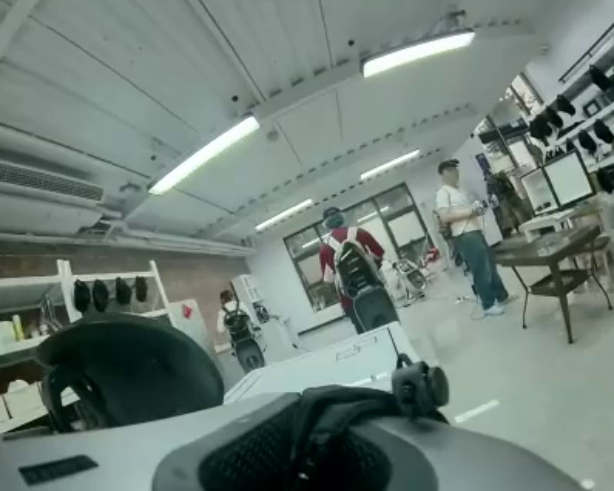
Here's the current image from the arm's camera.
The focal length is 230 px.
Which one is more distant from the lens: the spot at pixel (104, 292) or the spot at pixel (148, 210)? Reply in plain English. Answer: Checking the spot at pixel (104, 292) against the spot at pixel (148, 210), the farther from the camera turns out to be the spot at pixel (148, 210).
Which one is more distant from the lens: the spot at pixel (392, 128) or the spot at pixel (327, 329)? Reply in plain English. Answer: Checking the spot at pixel (392, 128) against the spot at pixel (327, 329), the farther from the camera turns out to be the spot at pixel (327, 329).
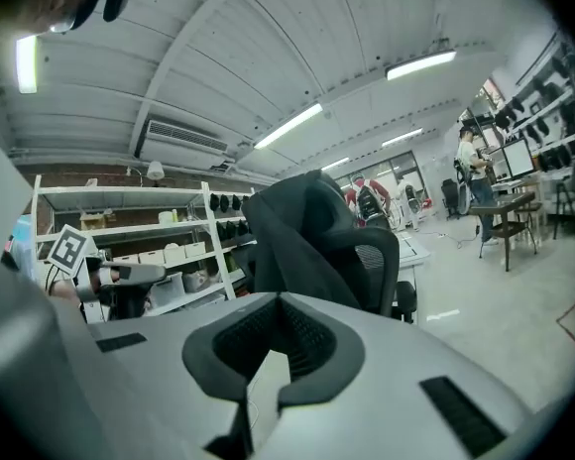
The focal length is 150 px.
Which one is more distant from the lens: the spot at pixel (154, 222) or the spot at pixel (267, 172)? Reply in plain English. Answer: Checking the spot at pixel (154, 222) against the spot at pixel (267, 172), the farther from the camera turns out to be the spot at pixel (267, 172).
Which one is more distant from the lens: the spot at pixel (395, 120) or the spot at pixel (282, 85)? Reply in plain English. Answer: Checking the spot at pixel (395, 120) against the spot at pixel (282, 85), the farther from the camera turns out to be the spot at pixel (395, 120).
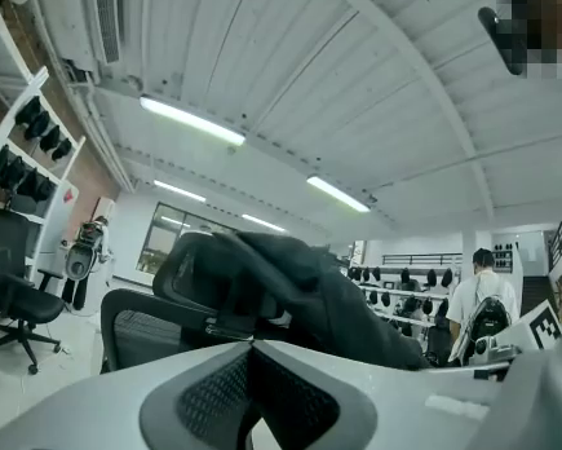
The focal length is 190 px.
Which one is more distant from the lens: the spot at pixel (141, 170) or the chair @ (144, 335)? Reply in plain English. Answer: Checking the spot at pixel (141, 170) against the chair @ (144, 335), the farther from the camera turns out to be the spot at pixel (141, 170).
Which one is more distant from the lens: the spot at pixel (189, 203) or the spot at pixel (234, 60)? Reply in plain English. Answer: Checking the spot at pixel (189, 203) against the spot at pixel (234, 60), the farther from the camera turns out to be the spot at pixel (189, 203).
